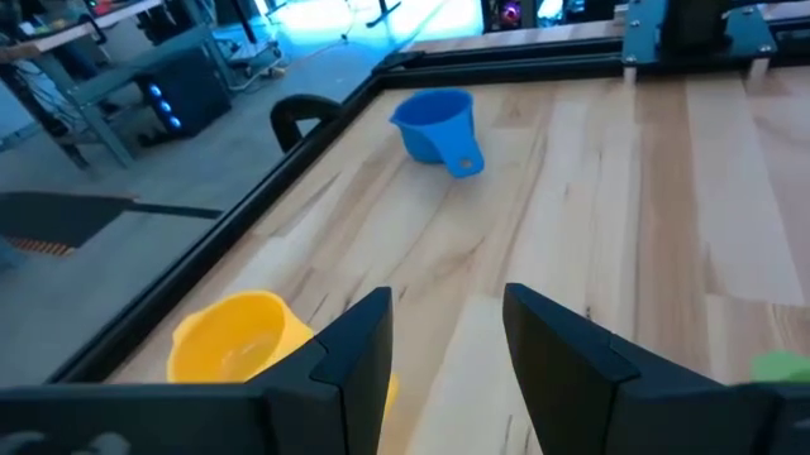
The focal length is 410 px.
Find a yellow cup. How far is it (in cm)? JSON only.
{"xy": [234, 335], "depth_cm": 26.8}
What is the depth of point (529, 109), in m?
0.44
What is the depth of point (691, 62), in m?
0.40
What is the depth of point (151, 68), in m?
2.92
